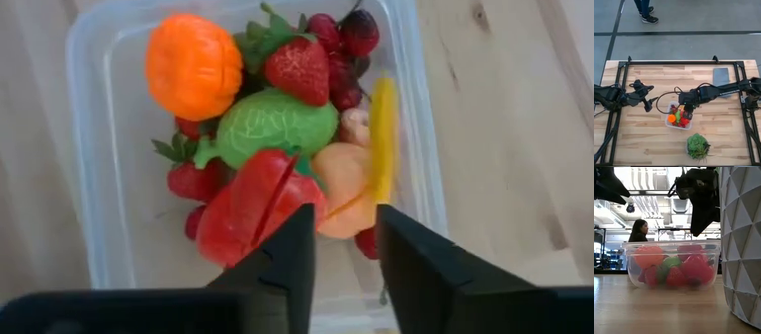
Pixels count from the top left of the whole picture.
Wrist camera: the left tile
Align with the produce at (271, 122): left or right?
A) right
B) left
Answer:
B
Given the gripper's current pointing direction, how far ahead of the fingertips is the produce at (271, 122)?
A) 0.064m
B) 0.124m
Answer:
A
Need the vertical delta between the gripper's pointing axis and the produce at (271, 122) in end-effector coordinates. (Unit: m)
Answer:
up by 0.016m
